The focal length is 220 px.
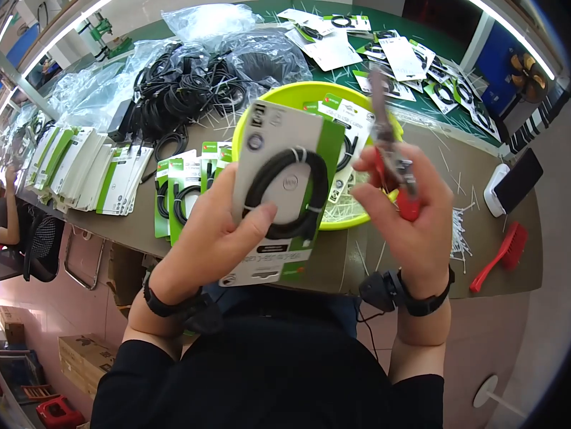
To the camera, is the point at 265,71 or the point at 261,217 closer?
the point at 261,217

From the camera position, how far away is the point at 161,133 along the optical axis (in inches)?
17.39

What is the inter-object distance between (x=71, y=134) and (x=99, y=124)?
92mm

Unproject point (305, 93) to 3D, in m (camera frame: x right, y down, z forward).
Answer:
(0.044, -0.229, 0.370)

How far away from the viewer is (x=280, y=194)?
19.3 centimetres

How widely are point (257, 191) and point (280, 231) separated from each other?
0.043 m

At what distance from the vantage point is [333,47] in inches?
20.16

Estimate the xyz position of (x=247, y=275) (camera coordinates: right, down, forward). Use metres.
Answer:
(-0.039, 0.064, 0.220)

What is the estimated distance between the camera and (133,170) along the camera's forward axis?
1.401ft

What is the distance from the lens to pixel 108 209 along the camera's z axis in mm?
397

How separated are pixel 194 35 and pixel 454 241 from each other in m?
0.978

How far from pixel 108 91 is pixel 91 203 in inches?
16.47

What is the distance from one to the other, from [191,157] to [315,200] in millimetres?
315

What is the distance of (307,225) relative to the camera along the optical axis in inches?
8.36

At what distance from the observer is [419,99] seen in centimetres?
48.2

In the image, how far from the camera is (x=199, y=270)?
158mm

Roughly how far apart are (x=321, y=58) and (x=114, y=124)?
2.047 ft

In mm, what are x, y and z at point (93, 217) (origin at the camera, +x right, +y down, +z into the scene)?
(-490, 11, 402)

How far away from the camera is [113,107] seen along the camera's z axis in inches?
19.35
